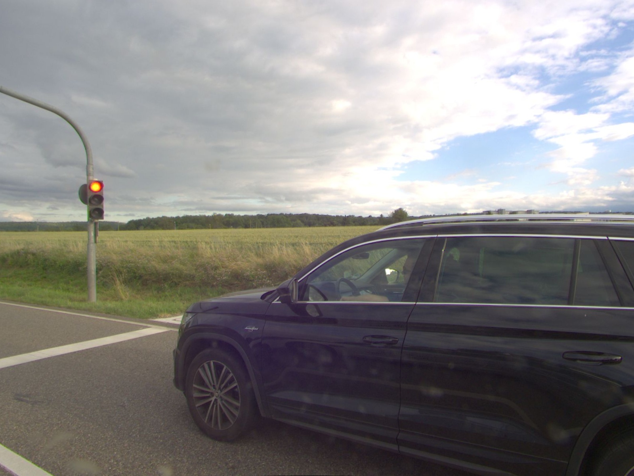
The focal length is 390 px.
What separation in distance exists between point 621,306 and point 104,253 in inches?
738

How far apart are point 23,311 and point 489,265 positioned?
10733mm

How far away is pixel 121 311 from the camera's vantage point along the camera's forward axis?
9.07m

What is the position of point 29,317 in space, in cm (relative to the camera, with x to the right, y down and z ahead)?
(-638, 169, 841)

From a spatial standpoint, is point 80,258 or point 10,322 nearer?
point 10,322

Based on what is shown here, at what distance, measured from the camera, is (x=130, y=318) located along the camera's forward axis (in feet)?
26.9

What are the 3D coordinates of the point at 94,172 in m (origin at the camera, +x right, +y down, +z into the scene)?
(-6.63, -1.85, 11.41)

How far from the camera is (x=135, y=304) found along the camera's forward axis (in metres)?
9.77

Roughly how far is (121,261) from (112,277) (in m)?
0.80

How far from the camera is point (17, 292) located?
1292 centimetres

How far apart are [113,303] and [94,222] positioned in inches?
113

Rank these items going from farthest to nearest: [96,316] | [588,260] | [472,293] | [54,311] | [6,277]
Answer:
[6,277]
[54,311]
[96,316]
[472,293]
[588,260]

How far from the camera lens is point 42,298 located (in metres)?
11.0

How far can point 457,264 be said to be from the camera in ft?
7.86

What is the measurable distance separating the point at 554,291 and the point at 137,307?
901cm

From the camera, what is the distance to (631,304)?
1848mm

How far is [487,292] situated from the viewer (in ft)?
7.20

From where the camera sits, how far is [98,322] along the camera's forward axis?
7883 mm

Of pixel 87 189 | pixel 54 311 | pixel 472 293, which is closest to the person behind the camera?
pixel 472 293

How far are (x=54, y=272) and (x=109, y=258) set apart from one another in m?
4.28

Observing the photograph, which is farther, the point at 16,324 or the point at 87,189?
the point at 87,189

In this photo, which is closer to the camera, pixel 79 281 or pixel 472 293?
pixel 472 293

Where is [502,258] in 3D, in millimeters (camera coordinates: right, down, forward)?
(1061, 112, 2259)
